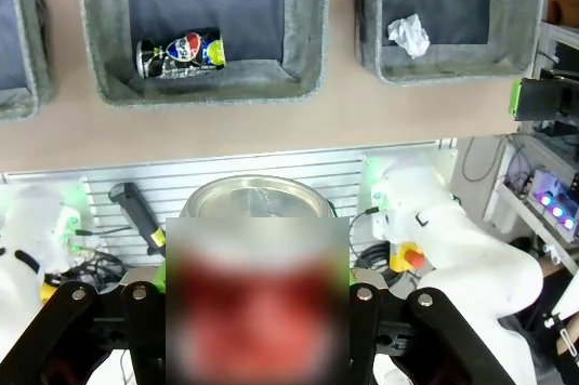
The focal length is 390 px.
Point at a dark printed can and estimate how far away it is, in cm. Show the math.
Pixel: (197, 53)
Edge pixels: (136, 63), (223, 49)
Size in the image = sqrt((223 - 136)^2 + (63 - 49)^2) = 88 px
True size: about 11.1 cm
Depth = focal length * true size / size in the image = 390 * 11.1 / 88 = 49.2 cm
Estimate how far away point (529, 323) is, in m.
1.713
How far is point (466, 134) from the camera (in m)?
0.626
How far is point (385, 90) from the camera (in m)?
0.575
